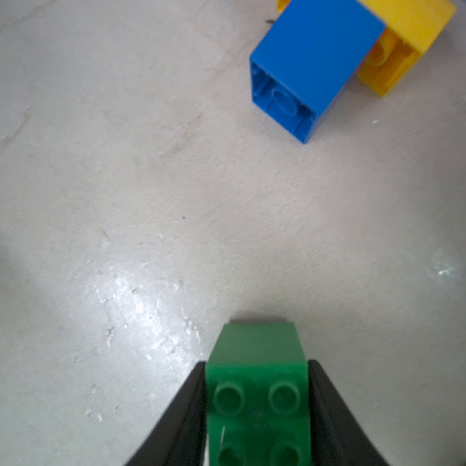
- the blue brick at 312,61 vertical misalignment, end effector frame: 3.8 inches up
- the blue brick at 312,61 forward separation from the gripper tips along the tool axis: 1.8 inches
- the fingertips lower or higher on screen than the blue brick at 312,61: lower
